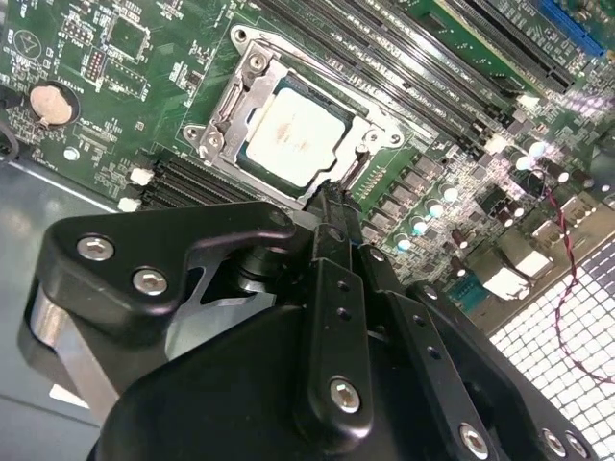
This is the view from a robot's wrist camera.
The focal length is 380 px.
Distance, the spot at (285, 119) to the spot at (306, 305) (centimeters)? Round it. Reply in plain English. Straight-line distance, the spot at (285, 119) to the spot at (306, 305): 13 cm.
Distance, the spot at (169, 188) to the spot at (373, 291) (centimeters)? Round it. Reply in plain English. Straight-line distance, the spot at (169, 188) to the spot at (373, 291): 15 cm.
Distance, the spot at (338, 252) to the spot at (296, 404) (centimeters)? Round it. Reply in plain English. Straight-line distance, the spot at (338, 252) to the spot at (296, 404): 6 cm.
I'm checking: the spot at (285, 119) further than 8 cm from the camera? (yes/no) Yes
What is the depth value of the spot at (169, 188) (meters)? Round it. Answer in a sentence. The range from the camera to the spot at (169, 188) is 0.22 m.
